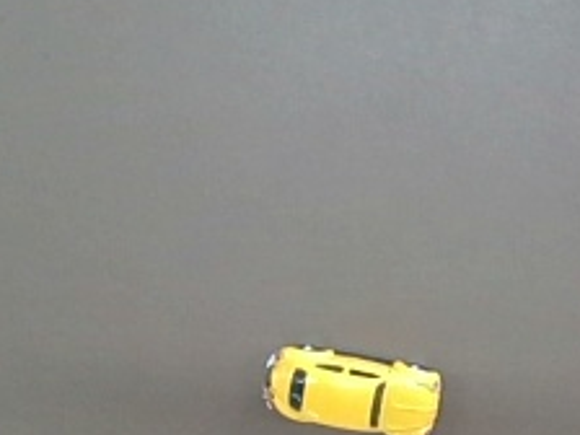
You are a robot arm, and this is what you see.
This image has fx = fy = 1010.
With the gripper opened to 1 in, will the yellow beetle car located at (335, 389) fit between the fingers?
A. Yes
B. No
B.
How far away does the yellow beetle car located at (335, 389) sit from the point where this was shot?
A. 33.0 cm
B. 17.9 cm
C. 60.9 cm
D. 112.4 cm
C.
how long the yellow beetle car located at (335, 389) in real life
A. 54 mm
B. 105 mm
B.
